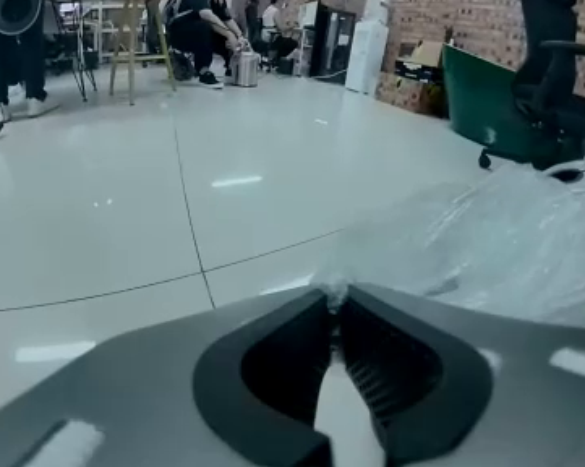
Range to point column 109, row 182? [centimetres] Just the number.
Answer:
63.4
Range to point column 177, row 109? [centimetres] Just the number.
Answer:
123.9
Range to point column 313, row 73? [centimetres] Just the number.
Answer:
309.9
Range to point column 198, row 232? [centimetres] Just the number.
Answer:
52.7
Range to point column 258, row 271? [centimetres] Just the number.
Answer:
46.4
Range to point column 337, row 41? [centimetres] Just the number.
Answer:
257.1
